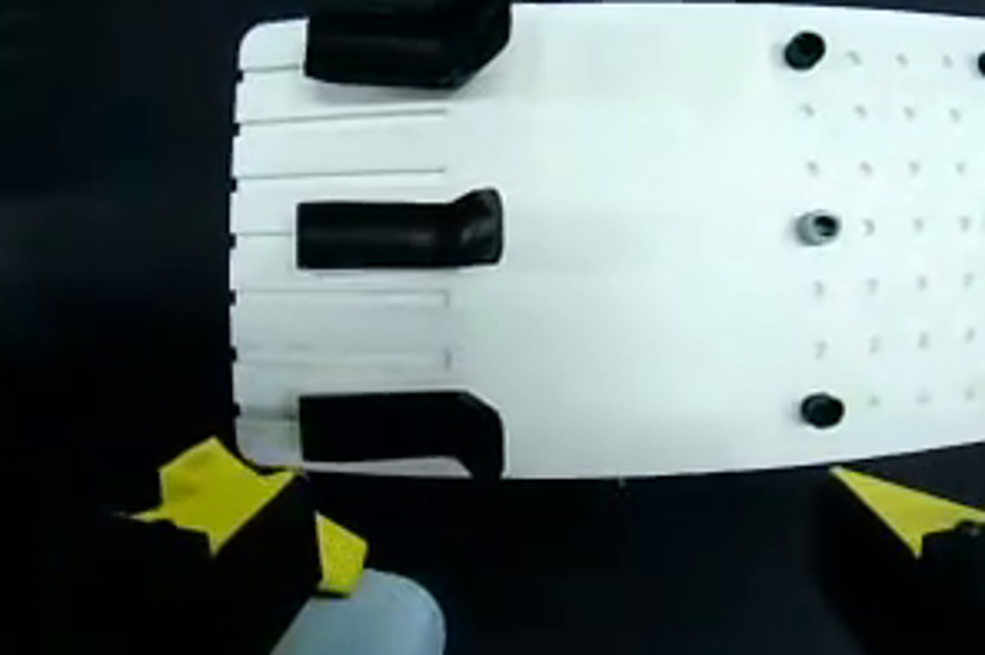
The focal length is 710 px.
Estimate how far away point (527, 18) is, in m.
0.230
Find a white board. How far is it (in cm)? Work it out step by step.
Location: (653, 327)
Edge pixels: (630, 3), (647, 475)
Apparent size = √((647 − 630)² + (475 − 3)²) = 472 px
True size ≈ 15.8 cm
Depth = focal length × true size ÷ apparent size = 710 × 15.8 ÷ 472 = 23.8 cm
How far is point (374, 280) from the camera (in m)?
0.222
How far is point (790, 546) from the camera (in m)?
0.222
